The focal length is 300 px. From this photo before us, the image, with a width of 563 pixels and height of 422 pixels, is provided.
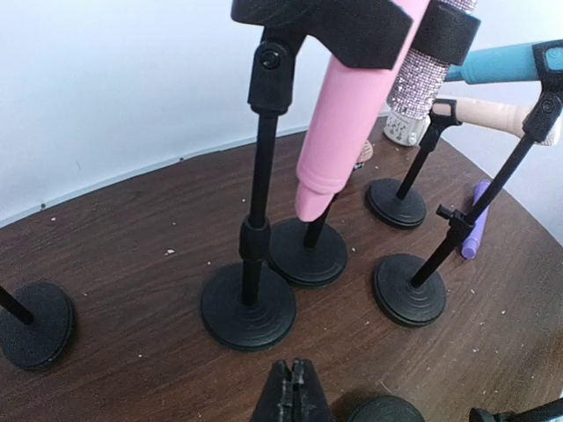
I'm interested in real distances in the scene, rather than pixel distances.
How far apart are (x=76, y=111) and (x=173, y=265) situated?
0.28 meters

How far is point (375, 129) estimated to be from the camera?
0.68 meters

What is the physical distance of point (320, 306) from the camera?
34.7 centimetres

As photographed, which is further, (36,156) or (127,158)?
(127,158)

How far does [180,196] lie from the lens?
43.4 cm

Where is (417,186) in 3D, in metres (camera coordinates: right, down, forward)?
(0.254, -0.066, 0.549)

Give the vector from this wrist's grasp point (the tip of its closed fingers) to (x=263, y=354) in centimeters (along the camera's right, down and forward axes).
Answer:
(-2.9, 9.2, 20.3)

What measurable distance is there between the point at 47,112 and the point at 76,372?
1.158ft

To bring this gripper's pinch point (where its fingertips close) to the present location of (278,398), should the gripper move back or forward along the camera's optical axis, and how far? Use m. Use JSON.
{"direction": "back", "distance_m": 0.024}

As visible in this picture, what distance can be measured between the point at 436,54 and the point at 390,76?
0.08 meters

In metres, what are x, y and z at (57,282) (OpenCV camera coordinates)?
(-0.301, 0.081, 0.298)

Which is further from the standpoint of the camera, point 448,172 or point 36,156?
point 448,172

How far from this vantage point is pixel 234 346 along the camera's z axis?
28.8cm

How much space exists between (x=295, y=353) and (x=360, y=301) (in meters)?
0.11

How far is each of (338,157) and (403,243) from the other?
32.8 cm

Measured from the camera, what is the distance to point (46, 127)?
0.33 meters

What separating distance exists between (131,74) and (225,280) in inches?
13.11

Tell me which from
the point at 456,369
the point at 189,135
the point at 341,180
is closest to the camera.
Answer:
the point at 341,180

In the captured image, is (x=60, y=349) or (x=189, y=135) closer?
(x=60, y=349)

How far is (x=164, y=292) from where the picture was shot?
1.067 feet

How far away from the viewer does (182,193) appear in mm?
438

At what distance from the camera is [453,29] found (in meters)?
0.14

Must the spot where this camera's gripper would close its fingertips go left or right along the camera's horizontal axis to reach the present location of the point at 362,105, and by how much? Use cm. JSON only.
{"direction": "right", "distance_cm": 3.3}

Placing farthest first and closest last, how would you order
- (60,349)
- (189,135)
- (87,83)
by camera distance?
1. (189,135)
2. (87,83)
3. (60,349)

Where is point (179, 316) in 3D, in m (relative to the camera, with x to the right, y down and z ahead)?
(-0.124, 0.109, 0.310)

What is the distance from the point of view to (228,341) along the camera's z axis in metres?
0.29

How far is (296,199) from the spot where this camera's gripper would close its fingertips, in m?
0.12
